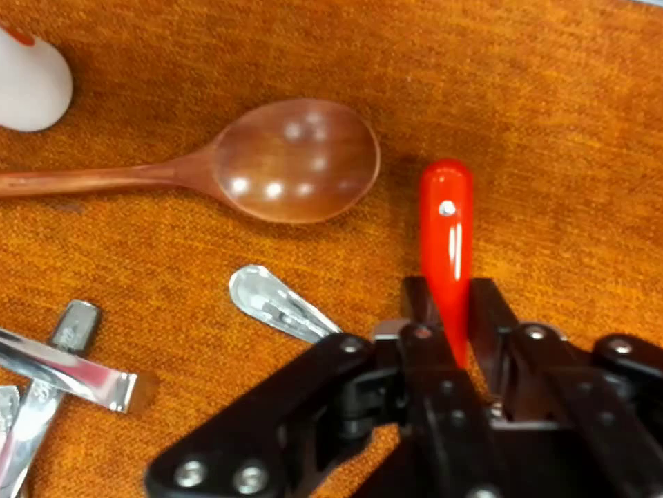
Q1. Based on this photo, what's the distance between the wooden spoon seen at column 298, row 160 and the point at column 160, row 375? Measure in centimeters. Reply in plain English.
A1. Estimated: 9.2 centimeters.

Q2. how far away is the butter knife seen at column 445, row 220 from the point at column 243, row 227
Measure in centimeters. Reply in plain English.
A2. About 7.1 centimeters, straight-line.

Q3. dist the point at column 181, row 97 to the point at column 412, row 111? Measure in centimeters. Reply in plain English.
A3. That's roughly 8.1 centimeters.

